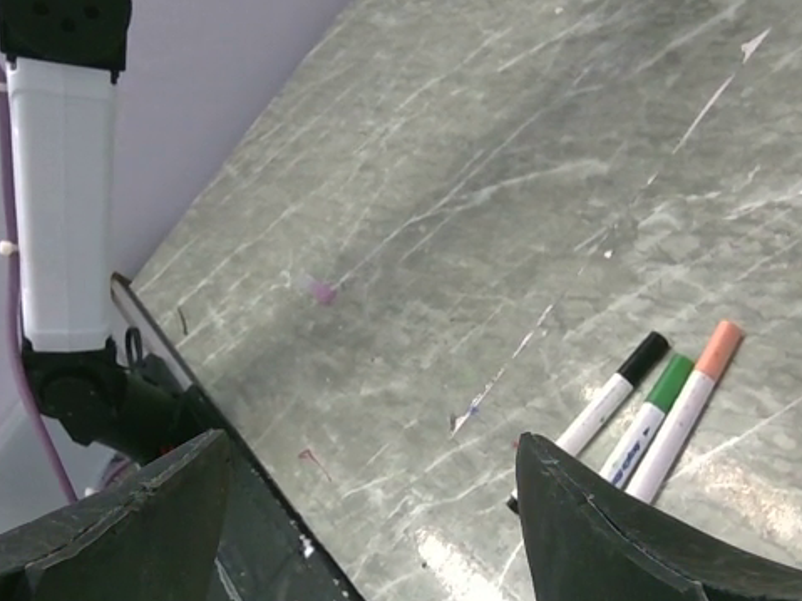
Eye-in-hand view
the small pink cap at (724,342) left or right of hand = right
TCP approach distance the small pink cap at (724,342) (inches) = 5.4
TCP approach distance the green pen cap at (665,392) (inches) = 4.8
